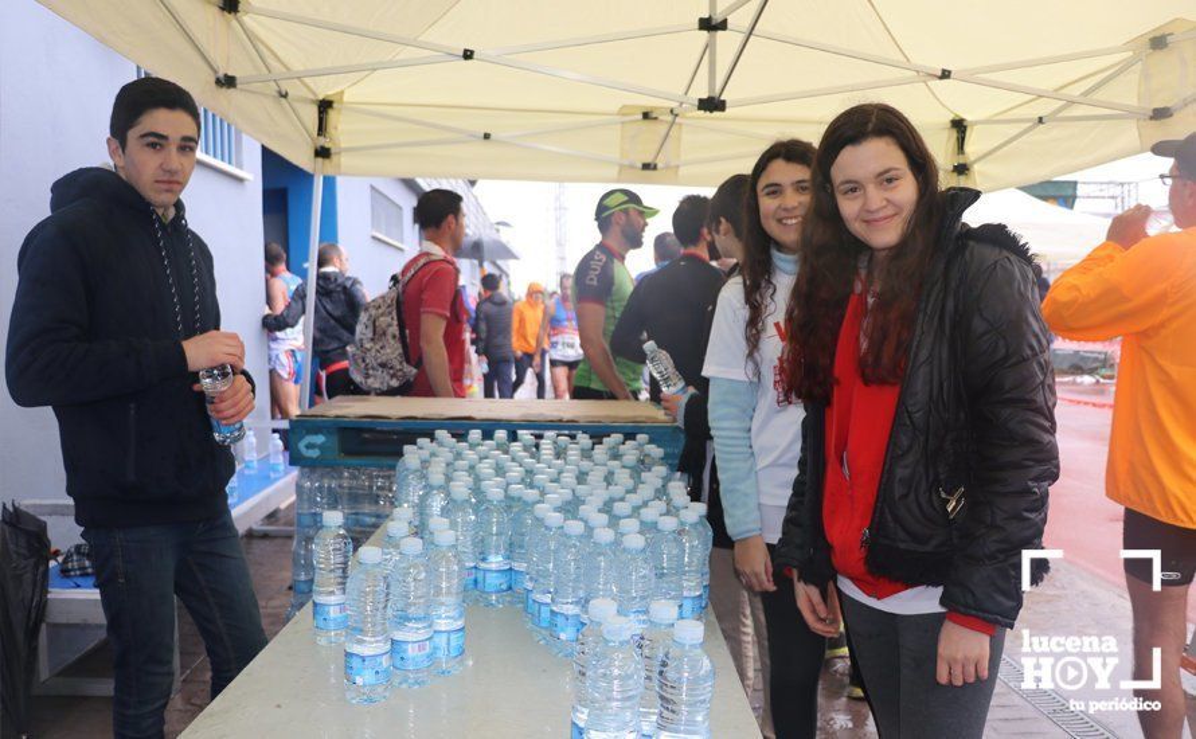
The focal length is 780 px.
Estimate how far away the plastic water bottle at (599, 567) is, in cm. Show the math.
Opposite edges: (600, 527), (599, 598)
Real size ~ 15.6 cm
Apparent size = sqrt((600 - 599)**2 + (598 - 527)**2) = 71 px
Depth = focal length * real size / apparent size = 780 * 15.6 / 71 = 171.4 cm
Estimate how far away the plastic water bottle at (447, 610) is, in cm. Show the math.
Opposite edges: (444, 528), (450, 674)
Real size ~ 29.2 cm
Apparent size = sqrt((450 - 444)**2 + (674 - 528)**2) = 146 px
Depth = focal length * real size / apparent size = 780 * 29.2 / 146 = 156.0 cm
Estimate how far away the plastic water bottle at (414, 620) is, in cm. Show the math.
Opposite edges: (407, 536), (414, 686)
Real size ~ 28.8 cm
Apparent size = sqrt((414 - 407)**2 + (686 - 536)**2) = 150 px
Depth = focal length * real size / apparent size = 780 * 28.8 / 150 = 149.8 cm
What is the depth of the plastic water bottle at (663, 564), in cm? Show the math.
Opposite edges: (662, 515), (667, 600)
Real size ~ 20.1 cm
Apparent size = sqrt((667 - 662)**2 + (600 - 515)**2) = 85 px
Depth = focal length * real size / apparent size = 780 * 20.1 / 85 = 184.4 cm
